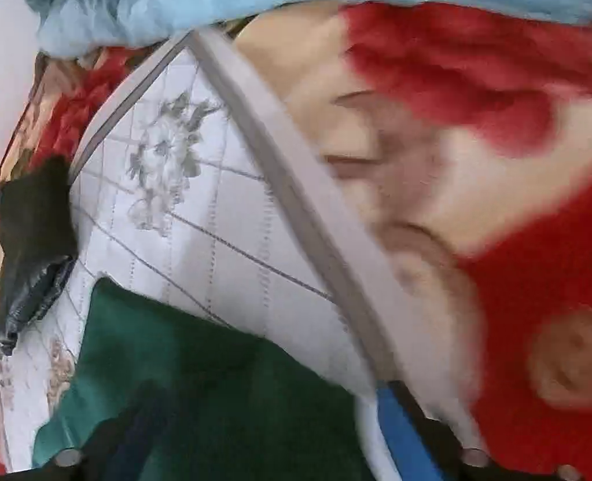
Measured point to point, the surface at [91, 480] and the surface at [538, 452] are 204 mm apart.
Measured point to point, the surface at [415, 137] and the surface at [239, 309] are 159 mm apart.
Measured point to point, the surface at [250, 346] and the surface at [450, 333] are 119 mm apart.
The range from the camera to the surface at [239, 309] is 232 mm.
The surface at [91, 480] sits 58 mm from the camera.
